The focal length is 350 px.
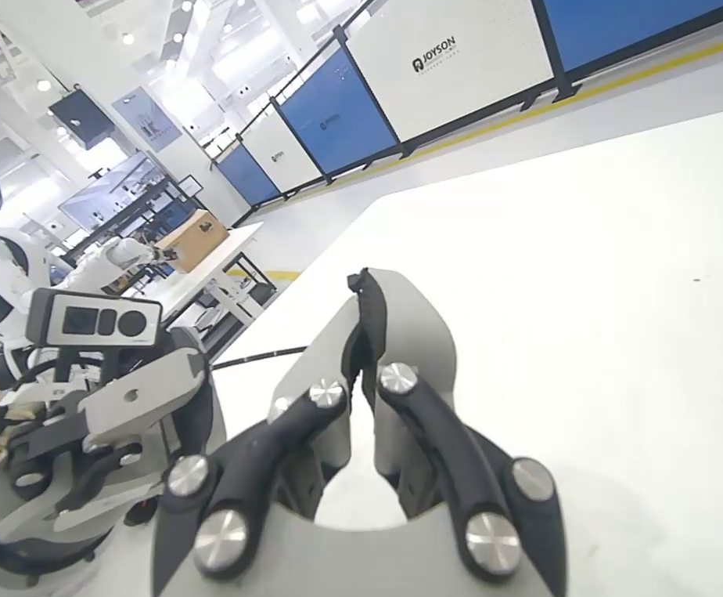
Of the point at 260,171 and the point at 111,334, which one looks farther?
the point at 260,171

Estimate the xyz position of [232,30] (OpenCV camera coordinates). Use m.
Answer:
(-1.699, -3.565, 4.741)

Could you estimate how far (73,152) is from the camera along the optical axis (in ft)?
14.247

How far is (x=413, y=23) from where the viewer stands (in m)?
2.325

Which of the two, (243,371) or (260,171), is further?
(260,171)

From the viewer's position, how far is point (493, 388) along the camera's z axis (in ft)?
0.846

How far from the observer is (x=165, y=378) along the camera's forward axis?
149mm

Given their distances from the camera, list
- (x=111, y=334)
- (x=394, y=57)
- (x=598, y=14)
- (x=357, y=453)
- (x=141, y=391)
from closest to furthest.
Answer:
1. (x=141, y=391)
2. (x=111, y=334)
3. (x=357, y=453)
4. (x=598, y=14)
5. (x=394, y=57)

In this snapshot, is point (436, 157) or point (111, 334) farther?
point (436, 157)

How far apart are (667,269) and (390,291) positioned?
249mm

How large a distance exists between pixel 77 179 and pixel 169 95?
5.089 feet

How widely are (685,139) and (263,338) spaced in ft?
1.901

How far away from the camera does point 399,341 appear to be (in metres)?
0.093

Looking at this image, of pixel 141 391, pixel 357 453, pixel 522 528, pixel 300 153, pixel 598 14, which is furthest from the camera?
pixel 300 153

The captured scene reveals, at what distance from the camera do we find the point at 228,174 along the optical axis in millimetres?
5022

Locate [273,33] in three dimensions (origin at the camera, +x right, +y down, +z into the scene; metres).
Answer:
(-1.174, -3.612, 4.793)

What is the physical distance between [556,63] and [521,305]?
247.6 centimetres

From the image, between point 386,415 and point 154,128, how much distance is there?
5.302m

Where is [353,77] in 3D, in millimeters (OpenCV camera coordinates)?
(-57, -1856, 2904)

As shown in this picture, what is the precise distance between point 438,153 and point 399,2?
0.996 metres

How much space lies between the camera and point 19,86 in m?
3.957

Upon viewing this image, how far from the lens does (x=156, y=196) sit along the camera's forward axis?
152.09 inches

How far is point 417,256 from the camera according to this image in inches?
18.07
